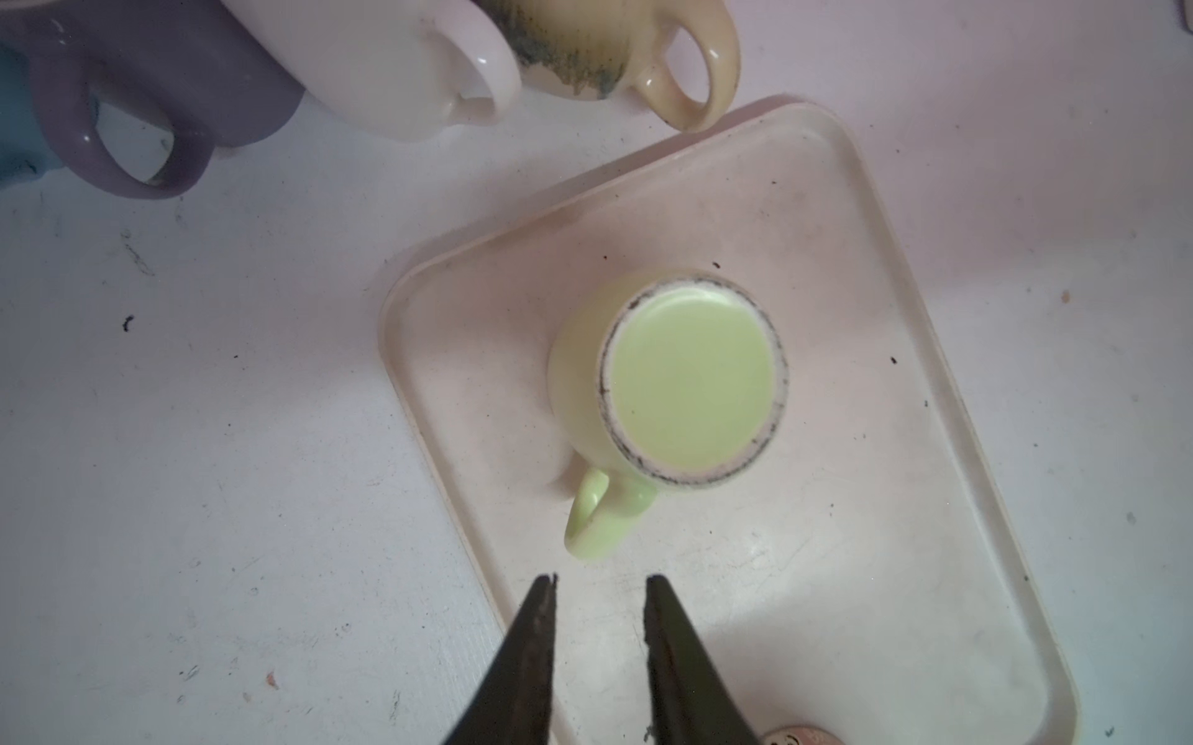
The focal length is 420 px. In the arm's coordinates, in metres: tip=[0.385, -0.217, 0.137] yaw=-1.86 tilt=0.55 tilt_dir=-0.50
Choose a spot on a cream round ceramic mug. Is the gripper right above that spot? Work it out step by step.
Cream round ceramic mug: at (665, 365)
Going straight down, the gripper lands at: (565, 488)
Offset right in the image ≈ 0.022 m
Offset up in the image ≈ 0.051 m
Image right, in the arm's axes = (cos(yaw), sin(yaw)) = (cos(-1.86), sin(-1.86)) = (-0.285, -0.958)
Image up, in the arm's axes = (-sin(yaw), cos(yaw)) = (0.958, -0.285)
Move = offset right × image right + offset up × image up = 0.022 × (-0.285, -0.958) + 0.051 × (0.958, -0.285) = (0.043, -0.036) m
New position = tip + move = (0.385, -0.217) + (0.043, -0.036) = (0.428, -0.253) m
Distance to move = √(0.043² + (-0.036)²) = 0.056 m
Lined up (within 0.02 m)? 0.056 ≥ 0.02, so no
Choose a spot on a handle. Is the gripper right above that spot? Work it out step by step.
Handle: at (611, 505)
Going straight down, the gripper lands at: (565, 488)
Offset right in the image ≈ 0.010 m
Offset up in the image ≈ 0.010 m (measured in the arm's xy plane; from this camera angle, the point appears below the landing spot)
Image right, in the arm's axes = (cos(yaw), sin(yaw)) = (cos(-1.86), sin(-1.86)) = (-0.285, -0.958)
Image up, in the arm's axes = (-sin(yaw), cos(yaw)) = (0.958, -0.285)
Move = offset right × image right + offset up × image up = 0.010 × (-0.285, -0.958) + 0.010 × (0.958, -0.285) = (0.007, -0.012) m
New position = tip + move = (0.385, -0.217) + (0.007, -0.012) = (0.392, -0.229) m
Distance to move = √(0.007² + (-0.012)²) = 0.014 m
Lined up (within 0.02 m)? 0.014 < 0.02, so yes
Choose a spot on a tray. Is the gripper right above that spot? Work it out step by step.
Tray: at (847, 572)
Going straight down, the gripper lands at: (565, 488)
Offset right in the image ≈ 0.157 m
Offset up in the image ≈ -0.049 m
Image right, in the arm's axes = (cos(yaw), sin(yaw)) = (cos(-1.86), sin(-1.86)) = (-0.285, -0.958)
Image up, in the arm's axes = (-sin(yaw), cos(yaw)) = (0.958, -0.285)
Move = offset right × image right + offset up × image up = 0.157 × (-0.285, -0.958) + (-0.049) × (0.958, -0.285) = (-0.092, -0.136) m
New position = tip + move = (0.385, -0.217) + (-0.092, -0.136) = (0.293, -0.353) m
Distance to move = √((-0.092)² + (-0.136)²) = 0.164 m
Lined up (within 0.02 m)? 0.164 ≥ 0.02, so no
